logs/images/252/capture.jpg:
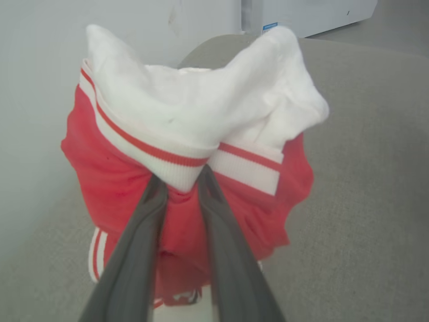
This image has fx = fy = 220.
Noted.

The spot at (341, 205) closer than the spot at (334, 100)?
Yes.
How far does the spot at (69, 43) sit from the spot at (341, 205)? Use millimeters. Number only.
506
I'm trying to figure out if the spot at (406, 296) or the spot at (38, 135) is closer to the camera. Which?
spot at (406, 296)
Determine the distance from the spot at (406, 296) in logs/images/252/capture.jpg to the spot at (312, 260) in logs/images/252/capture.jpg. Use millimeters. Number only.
87
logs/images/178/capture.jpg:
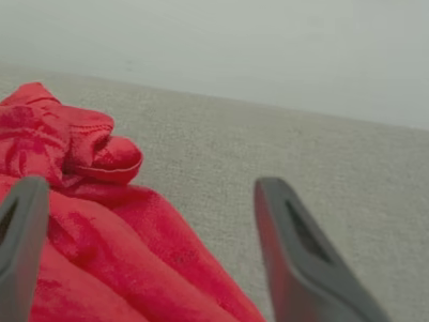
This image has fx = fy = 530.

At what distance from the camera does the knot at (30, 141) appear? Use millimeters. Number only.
269
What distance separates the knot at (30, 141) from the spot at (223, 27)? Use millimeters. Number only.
383
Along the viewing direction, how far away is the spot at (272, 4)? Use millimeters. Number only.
587
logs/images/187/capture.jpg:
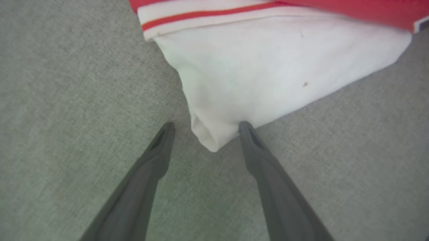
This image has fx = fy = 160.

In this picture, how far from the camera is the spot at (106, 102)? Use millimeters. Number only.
101
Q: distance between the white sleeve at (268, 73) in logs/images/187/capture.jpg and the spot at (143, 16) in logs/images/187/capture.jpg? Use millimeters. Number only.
77
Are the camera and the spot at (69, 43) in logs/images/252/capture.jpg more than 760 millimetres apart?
No.
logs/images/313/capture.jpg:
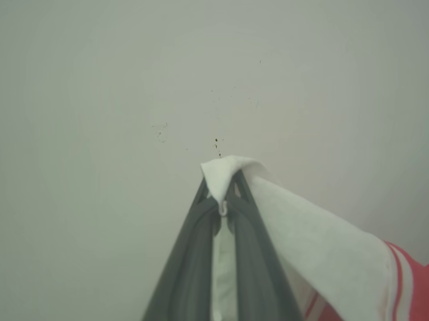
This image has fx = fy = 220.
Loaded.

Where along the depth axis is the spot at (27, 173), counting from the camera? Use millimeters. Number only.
352
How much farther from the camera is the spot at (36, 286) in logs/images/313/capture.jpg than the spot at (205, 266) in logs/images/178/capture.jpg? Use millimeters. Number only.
91
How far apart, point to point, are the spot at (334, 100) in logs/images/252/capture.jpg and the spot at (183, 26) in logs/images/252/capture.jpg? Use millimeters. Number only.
502
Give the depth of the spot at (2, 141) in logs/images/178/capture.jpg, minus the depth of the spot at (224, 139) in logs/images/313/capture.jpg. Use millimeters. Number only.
-125
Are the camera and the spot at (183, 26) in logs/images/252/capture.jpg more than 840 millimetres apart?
No.
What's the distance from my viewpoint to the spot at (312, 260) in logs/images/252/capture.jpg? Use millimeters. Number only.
227
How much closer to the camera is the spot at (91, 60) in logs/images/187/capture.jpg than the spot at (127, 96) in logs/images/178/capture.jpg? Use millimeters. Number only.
348
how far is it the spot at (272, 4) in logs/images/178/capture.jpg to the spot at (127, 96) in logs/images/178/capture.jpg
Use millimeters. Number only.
227
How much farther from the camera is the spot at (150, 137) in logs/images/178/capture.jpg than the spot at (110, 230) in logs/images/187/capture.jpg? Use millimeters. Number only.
342
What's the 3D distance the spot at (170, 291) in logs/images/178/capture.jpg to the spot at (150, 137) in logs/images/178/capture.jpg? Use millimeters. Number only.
182
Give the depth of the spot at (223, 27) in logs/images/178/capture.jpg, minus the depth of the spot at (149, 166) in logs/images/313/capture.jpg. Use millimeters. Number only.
229
